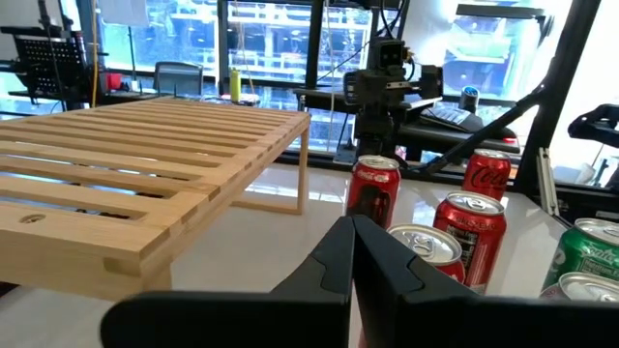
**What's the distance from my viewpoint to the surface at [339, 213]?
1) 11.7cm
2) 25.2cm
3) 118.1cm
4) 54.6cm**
4)

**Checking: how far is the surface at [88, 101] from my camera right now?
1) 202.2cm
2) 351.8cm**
1)

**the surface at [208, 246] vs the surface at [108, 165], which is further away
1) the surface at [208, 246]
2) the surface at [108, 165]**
1)

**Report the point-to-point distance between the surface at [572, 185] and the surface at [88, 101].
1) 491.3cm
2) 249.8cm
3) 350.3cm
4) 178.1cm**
2)

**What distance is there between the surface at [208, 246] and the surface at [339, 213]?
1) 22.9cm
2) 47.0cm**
1)

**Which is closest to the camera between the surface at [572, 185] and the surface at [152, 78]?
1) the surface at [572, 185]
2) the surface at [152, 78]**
1)

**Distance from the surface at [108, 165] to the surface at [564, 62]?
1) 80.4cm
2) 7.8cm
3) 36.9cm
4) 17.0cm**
1)

